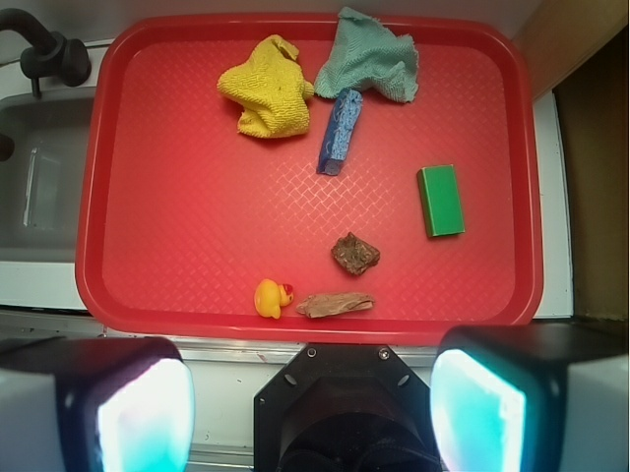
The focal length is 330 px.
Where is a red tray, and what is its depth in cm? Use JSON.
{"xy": [197, 246], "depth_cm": 28.7}
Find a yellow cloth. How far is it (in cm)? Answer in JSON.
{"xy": [268, 86], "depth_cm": 27.0}
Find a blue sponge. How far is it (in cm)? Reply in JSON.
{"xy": [339, 131], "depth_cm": 27.2}
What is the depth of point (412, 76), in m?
0.29
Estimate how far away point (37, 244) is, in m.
0.30
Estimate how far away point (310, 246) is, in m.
0.29
